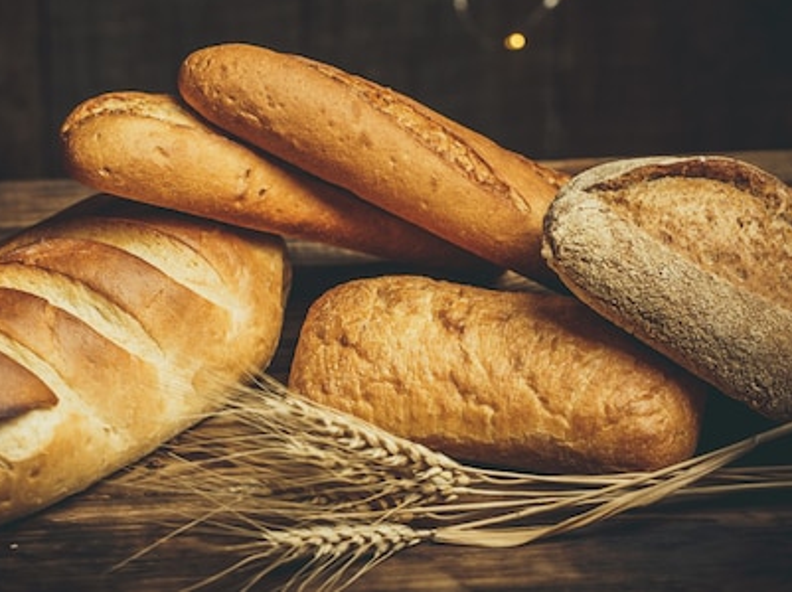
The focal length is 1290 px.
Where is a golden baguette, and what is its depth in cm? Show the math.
Position in the image: (228, 178)
Edge pixels: (66, 123), (476, 265)
Span in the image = sqrt((476 - 66)**2 + (265 - 123)**2) = 434 px
Real span ~ 21.2 cm
Distance from the camera = focal length * real span / span in the image = 1290 * 21.2 / 434 = 63.0 cm
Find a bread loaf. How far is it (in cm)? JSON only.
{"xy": [28, 370], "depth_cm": 54.0}
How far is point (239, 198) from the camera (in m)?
0.629
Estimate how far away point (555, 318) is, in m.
0.581
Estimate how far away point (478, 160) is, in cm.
62.9
